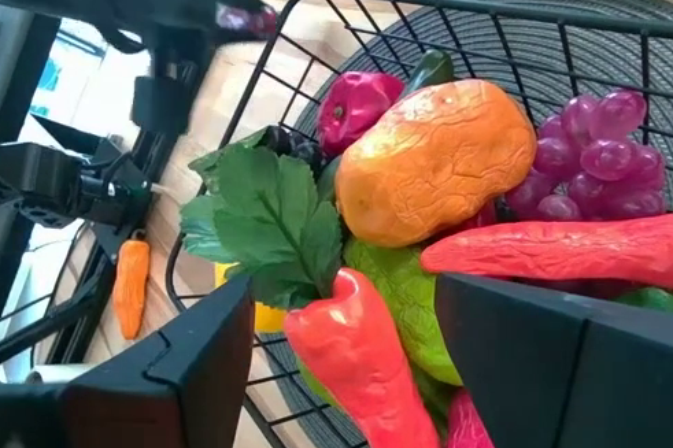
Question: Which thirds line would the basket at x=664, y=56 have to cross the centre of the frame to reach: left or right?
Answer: left

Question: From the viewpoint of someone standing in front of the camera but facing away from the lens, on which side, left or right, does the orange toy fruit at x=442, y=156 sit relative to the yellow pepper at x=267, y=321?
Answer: right

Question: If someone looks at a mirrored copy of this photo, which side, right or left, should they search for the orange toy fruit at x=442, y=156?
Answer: left

